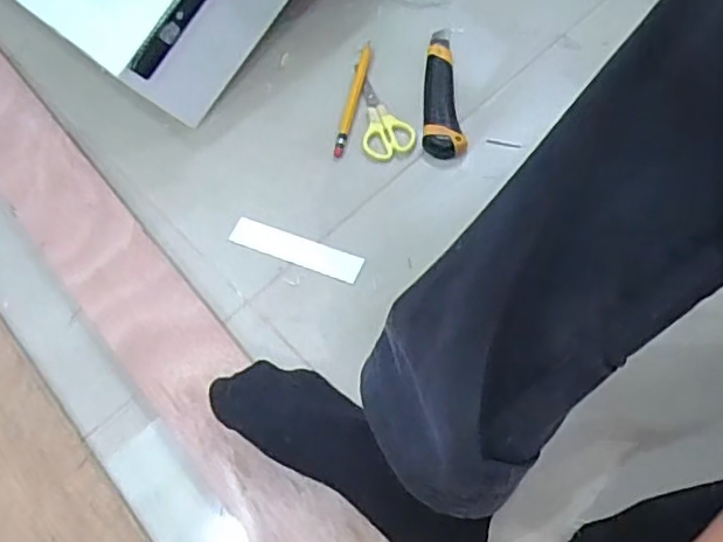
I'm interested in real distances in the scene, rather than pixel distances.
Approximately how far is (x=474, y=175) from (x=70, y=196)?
1.251 feet

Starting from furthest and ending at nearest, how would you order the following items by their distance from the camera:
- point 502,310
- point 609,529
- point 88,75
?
point 88,75 > point 609,529 > point 502,310

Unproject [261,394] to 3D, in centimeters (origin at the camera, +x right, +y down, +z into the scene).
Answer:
(-7.5, 9.3, 51.7)

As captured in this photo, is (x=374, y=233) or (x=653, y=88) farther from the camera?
(x=374, y=233)

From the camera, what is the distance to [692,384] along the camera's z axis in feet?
1.787

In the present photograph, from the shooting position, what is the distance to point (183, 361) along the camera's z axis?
1.889 ft

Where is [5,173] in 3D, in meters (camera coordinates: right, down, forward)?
(-0.343, -0.094, 0.679)

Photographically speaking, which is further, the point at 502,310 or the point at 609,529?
the point at 609,529

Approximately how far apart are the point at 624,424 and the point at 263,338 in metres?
0.308

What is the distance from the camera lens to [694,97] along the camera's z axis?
307 millimetres

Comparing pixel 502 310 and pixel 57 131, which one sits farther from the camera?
pixel 57 131

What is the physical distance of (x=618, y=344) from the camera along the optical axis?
369 millimetres

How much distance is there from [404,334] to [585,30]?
45.7 cm

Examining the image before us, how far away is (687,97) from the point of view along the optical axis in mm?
308

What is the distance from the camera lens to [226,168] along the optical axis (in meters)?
0.680

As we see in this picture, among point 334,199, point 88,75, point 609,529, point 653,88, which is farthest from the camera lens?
point 88,75

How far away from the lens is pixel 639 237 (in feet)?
1.085

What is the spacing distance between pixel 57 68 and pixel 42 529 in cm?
46.6

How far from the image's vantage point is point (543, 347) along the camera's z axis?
37.0cm

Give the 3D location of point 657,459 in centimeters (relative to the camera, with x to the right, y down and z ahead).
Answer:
(22.9, 14.6, 51.4)

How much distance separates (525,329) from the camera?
0.366 meters

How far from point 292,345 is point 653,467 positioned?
30.7 cm

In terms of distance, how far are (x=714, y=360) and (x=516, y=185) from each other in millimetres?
313
